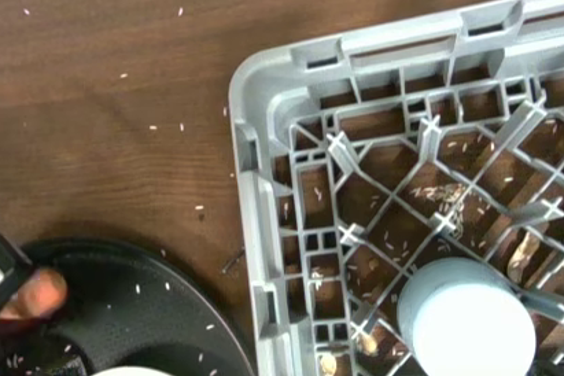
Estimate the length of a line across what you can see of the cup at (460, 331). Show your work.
Physical span ≈ 5.7 cm
Opposite edges: (417, 362), (515, 294)
Span in the image = sqrt((515 - 417)^2 + (362 - 294)^2) = 119 px
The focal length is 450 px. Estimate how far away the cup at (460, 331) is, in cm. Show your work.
Depth = focal length * physical span / span in the image = 450 * 5.7 / 119 = 21.6 cm
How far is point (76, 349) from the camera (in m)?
0.39
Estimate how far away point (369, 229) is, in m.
0.32
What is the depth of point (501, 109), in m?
0.31
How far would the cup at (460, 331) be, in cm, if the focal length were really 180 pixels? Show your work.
Depth = focal length * physical span / span in the image = 180 * 5.7 / 119 = 8.6 cm
